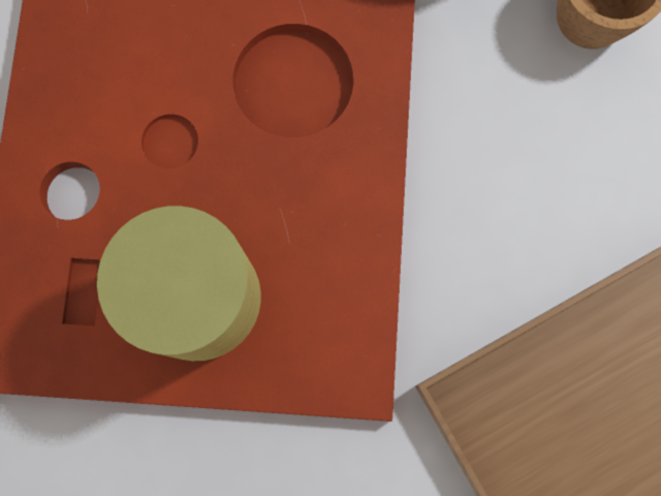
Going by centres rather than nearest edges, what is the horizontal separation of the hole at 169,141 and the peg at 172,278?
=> 7cm
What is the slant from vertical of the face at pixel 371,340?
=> 90 degrees
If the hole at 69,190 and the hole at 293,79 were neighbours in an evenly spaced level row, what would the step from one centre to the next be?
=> 11cm
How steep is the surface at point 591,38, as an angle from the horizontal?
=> 78 degrees
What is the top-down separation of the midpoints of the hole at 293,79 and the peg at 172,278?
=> 10cm
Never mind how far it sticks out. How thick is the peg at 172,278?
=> 5cm
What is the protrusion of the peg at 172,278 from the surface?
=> 5cm
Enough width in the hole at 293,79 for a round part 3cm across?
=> Yes
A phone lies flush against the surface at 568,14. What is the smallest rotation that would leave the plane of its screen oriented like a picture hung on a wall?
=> 10 degrees
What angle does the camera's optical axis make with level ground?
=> 79 degrees
